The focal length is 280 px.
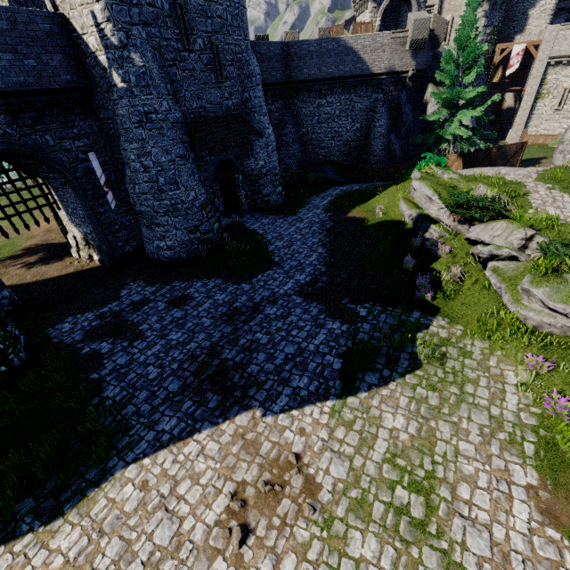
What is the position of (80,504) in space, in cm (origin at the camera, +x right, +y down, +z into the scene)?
(-473, 509, 660)

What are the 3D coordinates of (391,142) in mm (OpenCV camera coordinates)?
(9604, -12819, 25719)

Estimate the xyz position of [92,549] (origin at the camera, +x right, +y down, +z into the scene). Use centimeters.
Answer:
(-393, 538, 580)

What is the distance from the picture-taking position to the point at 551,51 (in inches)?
1163

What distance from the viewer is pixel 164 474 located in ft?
22.6

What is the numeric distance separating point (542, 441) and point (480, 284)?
5.99 metres

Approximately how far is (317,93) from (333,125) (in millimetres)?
2883

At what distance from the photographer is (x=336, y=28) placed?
81.6ft

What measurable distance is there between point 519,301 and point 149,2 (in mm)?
18945

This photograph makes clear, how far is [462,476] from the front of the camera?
6.33 m

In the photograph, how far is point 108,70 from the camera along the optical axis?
12.6 metres

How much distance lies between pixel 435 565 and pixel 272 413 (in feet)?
14.4

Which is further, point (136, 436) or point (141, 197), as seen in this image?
point (141, 197)

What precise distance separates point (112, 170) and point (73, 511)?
15.5 m

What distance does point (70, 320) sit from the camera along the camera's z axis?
12.7 meters

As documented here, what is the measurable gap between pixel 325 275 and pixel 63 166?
44.5 feet

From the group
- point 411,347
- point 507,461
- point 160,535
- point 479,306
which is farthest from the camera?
point 479,306

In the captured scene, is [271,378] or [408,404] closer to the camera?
[408,404]

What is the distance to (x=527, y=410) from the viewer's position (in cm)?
738

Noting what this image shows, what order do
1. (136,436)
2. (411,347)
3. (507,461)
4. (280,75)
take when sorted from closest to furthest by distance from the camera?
1. (507,461)
2. (136,436)
3. (411,347)
4. (280,75)

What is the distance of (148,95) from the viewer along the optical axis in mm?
12859

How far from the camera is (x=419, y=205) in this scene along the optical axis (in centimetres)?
1712

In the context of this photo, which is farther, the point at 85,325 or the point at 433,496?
the point at 85,325
